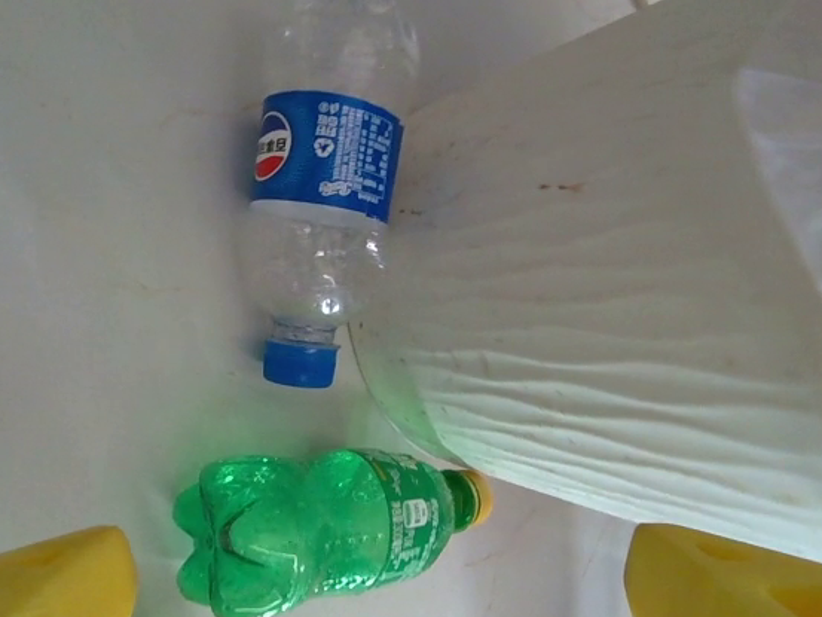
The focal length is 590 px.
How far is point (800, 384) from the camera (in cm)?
14.8
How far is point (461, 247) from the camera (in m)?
0.23
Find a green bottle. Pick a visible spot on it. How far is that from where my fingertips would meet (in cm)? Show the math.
Where the fingertips would meet: at (379, 555), depth ~ 9.4 cm
Green bottle: at (287, 532), depth ~ 20.6 cm
Ahead = object depth - fingertip depth = 20.6 - 9.4 = 11.2 cm
Right of the fingertips ~ -3.1 cm
Down from the fingertips ~ 3.4 cm
Distance = sqrt(ahead**2 + right**2 + down**2) = sqrt(11.2**2 + (-3.1)**2 + 3.4**2) = 12.1 cm
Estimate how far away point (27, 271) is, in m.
0.20
